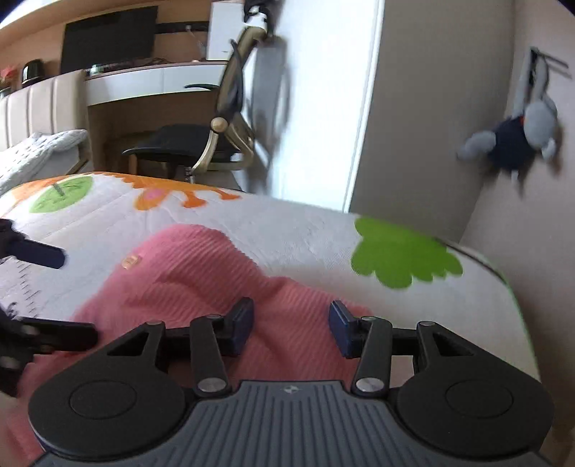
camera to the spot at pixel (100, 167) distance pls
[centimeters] 126.6 cm.
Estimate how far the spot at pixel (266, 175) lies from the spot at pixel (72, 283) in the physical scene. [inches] 38.7 in.
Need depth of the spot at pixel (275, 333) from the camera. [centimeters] 13.2 cm.
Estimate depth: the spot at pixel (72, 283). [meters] 0.175 m.
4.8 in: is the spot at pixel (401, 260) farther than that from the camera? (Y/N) Y.
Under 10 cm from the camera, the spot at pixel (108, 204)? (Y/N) N.
